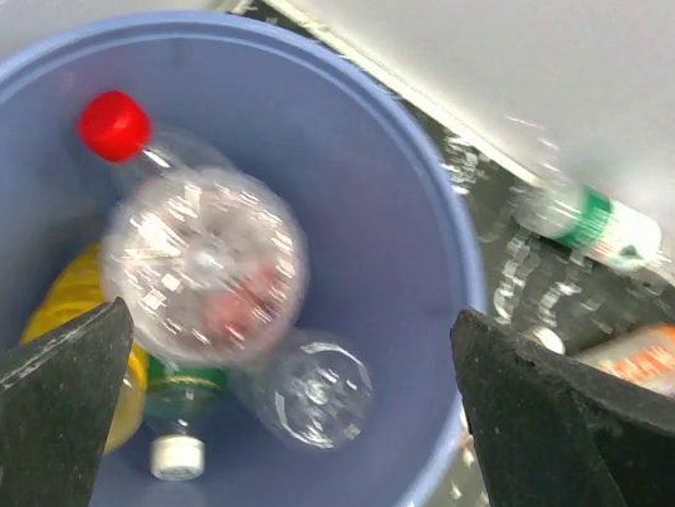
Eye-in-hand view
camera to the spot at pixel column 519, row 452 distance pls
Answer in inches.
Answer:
4.1 inches
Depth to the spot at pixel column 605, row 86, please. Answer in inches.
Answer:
18.8 inches
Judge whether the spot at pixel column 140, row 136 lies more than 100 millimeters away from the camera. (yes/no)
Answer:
yes
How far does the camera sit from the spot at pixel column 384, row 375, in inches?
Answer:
11.7 inches
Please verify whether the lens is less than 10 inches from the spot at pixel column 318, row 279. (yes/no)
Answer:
no
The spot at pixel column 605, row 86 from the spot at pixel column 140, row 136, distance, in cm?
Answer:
40.3 centimeters
